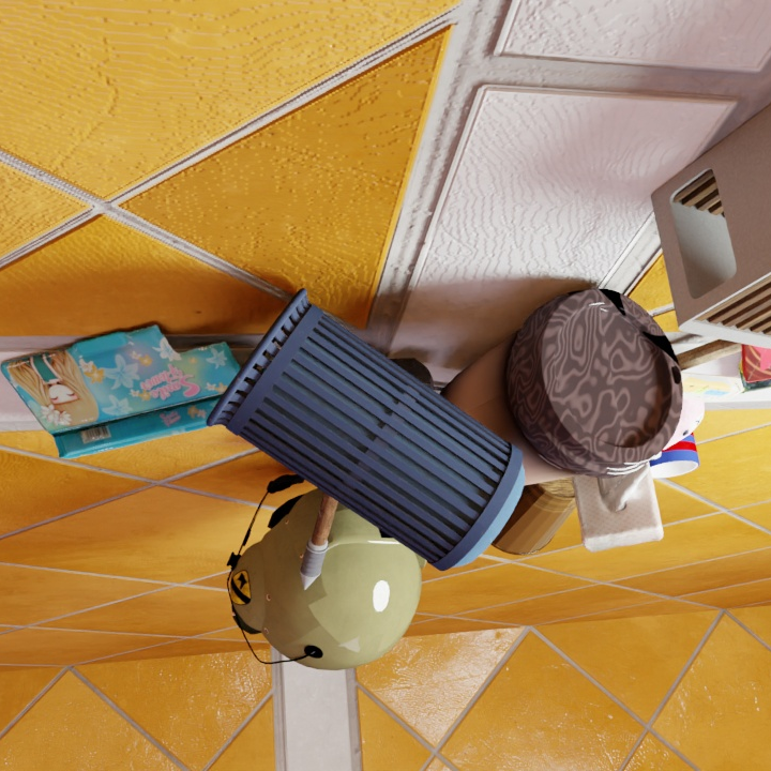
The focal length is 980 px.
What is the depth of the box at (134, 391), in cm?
94.2
